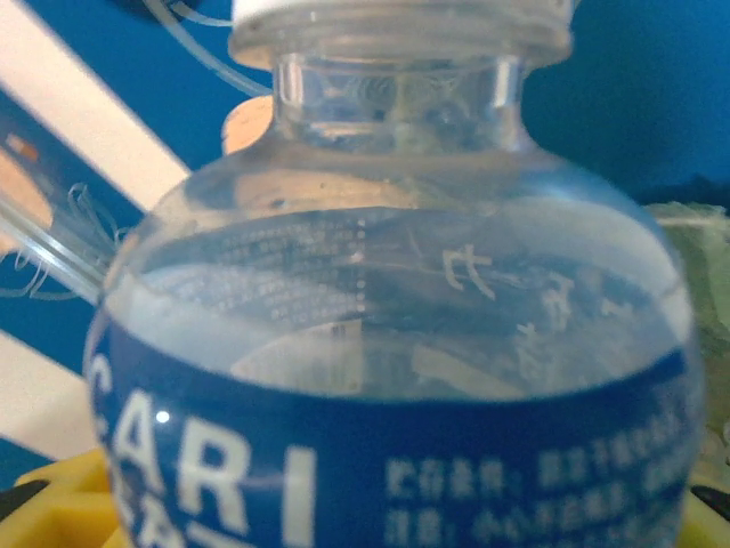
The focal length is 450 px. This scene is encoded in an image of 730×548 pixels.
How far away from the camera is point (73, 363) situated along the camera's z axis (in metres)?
0.660

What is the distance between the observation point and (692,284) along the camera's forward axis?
0.238 meters

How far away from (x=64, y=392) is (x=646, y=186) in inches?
29.52

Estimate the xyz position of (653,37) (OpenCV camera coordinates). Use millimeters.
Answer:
(121, -99, 185)

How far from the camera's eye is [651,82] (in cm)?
19.8

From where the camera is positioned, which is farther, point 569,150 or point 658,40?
point 569,150

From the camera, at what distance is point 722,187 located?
8.77 inches

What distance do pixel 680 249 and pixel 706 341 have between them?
0.083m

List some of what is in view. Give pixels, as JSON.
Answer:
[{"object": "blue-labelled bottle", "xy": [387, 287]}]

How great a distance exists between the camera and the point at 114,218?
52.6 centimetres

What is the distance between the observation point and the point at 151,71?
0.316m

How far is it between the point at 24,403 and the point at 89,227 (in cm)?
26.6

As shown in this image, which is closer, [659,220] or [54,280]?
[659,220]

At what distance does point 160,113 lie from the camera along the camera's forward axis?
34.7 centimetres

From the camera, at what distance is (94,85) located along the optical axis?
1.153 feet

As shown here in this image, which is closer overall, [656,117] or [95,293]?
[656,117]

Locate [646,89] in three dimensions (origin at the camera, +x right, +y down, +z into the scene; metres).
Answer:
(0.129, -0.084, 0.201)

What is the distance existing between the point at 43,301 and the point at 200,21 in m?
0.554
